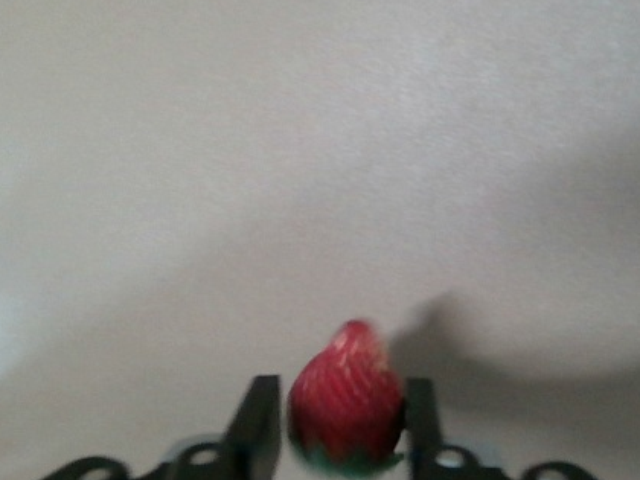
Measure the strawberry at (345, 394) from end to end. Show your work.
Actual size ≈ 3.5 cm
Edge pixels: (345, 323), (345, 476)
Size in pixels = 476 - 323 = 153 px
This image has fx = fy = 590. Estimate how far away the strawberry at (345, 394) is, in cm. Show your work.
Distance = focal length * actual size / size in pixels = 590 * 3.5 / 153 = 13.5 cm
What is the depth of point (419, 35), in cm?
16.6
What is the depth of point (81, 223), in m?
0.23
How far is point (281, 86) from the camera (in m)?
0.19
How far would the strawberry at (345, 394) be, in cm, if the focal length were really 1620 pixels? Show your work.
Distance = focal length * actual size / size in pixels = 1620 * 3.5 / 153 = 37.1 cm
